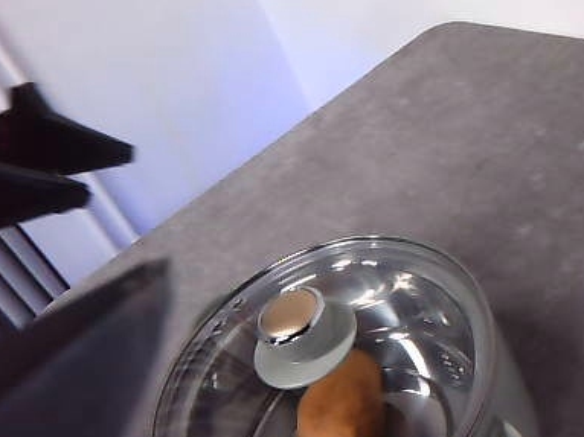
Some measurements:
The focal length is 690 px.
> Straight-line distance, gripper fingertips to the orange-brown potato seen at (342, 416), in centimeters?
36.5 cm
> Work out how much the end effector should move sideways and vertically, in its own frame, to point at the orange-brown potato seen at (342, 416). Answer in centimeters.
2.9 cm to the left / 26.7 cm down
